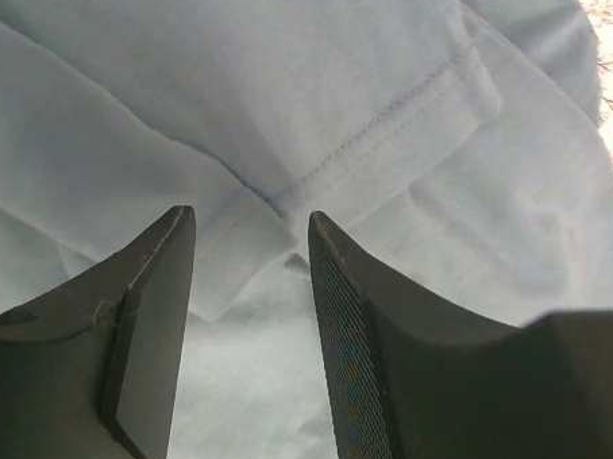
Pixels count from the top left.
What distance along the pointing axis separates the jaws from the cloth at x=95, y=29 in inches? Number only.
1.4
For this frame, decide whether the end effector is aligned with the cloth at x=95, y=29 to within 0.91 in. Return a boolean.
False
